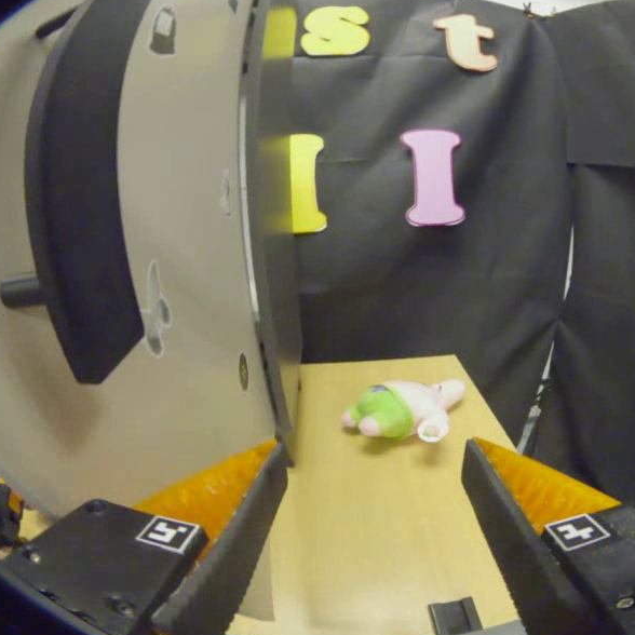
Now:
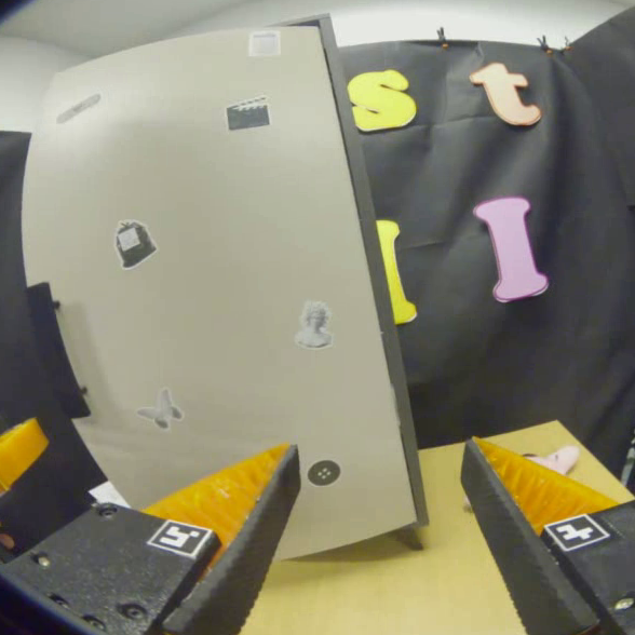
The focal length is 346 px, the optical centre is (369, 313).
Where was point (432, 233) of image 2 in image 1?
[356, 152]
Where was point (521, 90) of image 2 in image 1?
[483, 40]
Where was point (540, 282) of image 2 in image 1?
[456, 213]
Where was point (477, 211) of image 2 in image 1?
[404, 137]
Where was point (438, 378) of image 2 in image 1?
[335, 291]
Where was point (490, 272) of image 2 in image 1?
[407, 196]
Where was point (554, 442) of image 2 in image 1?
[445, 374]
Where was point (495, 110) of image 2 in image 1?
[449, 53]
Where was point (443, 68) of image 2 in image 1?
[410, 11]
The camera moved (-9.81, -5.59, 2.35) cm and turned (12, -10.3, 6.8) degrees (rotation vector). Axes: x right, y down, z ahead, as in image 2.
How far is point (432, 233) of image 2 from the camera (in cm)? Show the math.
Same point in image 1: (356, 152)
Lens distortion: too large to triangulate
Depth: about 87.5 cm
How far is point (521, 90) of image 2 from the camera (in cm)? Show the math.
Same point in image 1: (483, 40)
Lens distortion: too large to triangulate
Depth: about 87.3 cm
